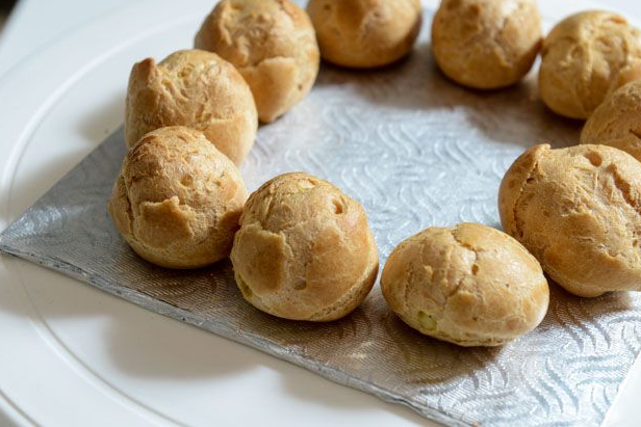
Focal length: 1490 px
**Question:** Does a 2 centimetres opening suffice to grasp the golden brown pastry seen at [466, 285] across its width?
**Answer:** no

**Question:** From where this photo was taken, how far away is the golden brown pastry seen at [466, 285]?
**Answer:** about 43.6 centimetres

